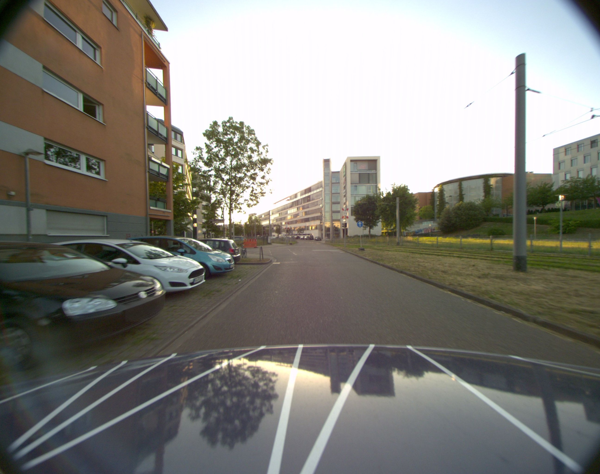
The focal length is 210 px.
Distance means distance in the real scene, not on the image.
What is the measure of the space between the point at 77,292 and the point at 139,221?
39.6 ft

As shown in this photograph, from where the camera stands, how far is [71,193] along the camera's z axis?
29.9 feet

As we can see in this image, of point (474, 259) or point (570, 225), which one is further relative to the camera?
point (570, 225)

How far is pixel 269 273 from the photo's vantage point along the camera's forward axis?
979cm

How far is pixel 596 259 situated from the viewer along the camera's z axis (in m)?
11.1

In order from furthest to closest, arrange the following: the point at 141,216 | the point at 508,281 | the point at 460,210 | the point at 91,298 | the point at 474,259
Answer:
the point at 460,210 > the point at 141,216 > the point at 474,259 > the point at 508,281 > the point at 91,298

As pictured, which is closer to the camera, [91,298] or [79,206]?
[91,298]

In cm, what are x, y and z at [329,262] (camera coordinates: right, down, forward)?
(181, 145, 1321)

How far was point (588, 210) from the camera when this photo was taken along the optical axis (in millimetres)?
44952

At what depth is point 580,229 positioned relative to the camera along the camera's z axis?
39061 mm

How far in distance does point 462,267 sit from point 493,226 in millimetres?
60105

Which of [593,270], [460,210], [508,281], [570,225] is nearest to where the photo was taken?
[508,281]

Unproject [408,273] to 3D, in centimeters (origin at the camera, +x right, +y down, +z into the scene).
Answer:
(438, 139, 860)

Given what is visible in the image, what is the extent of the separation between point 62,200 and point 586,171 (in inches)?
4067

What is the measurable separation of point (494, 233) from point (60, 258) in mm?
70782

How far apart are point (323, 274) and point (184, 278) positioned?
215 inches

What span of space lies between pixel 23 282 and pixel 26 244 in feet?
21.5

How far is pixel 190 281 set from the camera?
5507mm

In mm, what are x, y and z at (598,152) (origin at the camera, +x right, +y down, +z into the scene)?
(79472, -23284, 56318)

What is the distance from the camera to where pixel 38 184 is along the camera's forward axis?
7984 millimetres

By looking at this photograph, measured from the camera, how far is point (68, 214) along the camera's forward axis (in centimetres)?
902

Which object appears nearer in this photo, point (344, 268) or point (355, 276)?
point (355, 276)

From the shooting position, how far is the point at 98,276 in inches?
151
